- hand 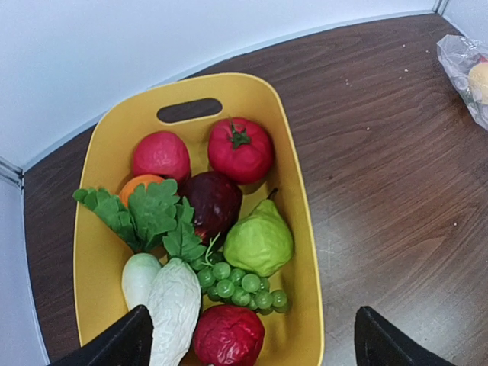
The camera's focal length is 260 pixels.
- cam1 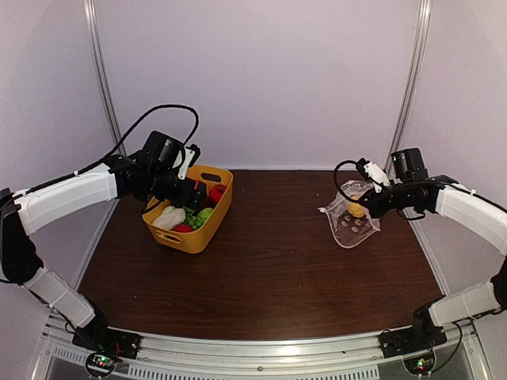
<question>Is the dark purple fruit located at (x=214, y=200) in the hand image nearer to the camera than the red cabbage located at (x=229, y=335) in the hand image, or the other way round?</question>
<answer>The red cabbage</answer>
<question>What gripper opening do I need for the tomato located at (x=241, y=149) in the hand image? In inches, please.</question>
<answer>Approx. 2.8 inches</answer>
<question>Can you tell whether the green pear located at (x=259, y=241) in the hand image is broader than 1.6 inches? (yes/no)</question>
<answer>Yes</answer>
